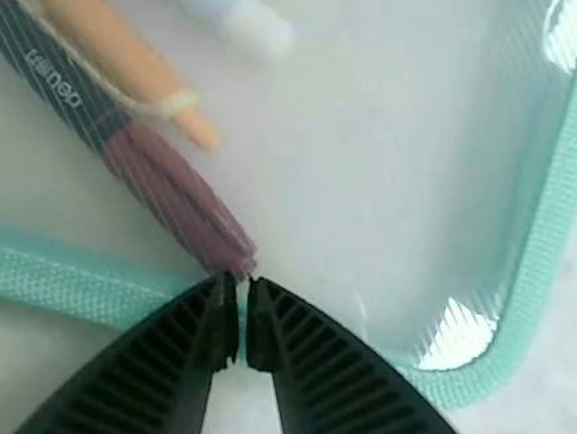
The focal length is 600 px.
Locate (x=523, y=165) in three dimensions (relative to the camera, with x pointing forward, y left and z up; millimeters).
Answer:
(158, -62, 14)

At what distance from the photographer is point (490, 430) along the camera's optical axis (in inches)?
5.85

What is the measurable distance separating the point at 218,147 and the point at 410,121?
2.00 inches

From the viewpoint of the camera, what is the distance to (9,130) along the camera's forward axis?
146 mm

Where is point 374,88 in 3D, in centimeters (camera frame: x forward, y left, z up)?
(15.8, -2.3, 3.4)

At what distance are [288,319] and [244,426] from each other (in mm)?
39

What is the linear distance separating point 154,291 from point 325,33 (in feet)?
0.261

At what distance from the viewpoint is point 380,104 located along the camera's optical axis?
0.517 ft

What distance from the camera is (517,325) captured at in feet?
0.498

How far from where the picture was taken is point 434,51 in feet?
0.529

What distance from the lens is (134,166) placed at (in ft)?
0.466

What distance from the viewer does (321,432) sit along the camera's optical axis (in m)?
0.090

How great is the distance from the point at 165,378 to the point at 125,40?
8.4 cm

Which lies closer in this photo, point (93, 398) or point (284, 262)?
point (93, 398)

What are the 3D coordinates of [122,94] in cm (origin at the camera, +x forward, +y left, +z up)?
(14.7, 4.0, 3.0)

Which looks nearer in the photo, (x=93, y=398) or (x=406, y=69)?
(x=93, y=398)

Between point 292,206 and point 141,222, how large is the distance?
0.038 m

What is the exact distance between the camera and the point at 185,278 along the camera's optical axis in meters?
0.147

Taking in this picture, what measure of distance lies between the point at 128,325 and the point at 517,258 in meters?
0.098

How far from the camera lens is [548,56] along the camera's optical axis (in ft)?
0.537

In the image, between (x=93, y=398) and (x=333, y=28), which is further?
(x=333, y=28)
